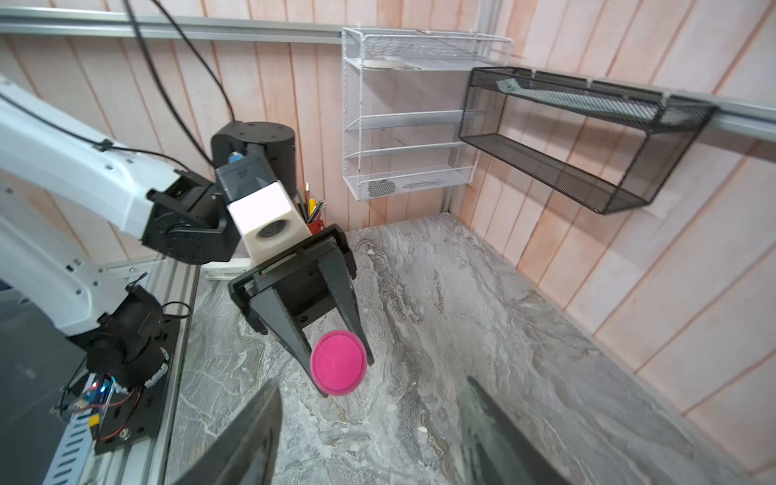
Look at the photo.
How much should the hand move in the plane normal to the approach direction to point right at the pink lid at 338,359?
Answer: Left by 0.8 in, down by 1.6 in.
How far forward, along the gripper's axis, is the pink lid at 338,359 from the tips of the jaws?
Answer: 2.0 in.
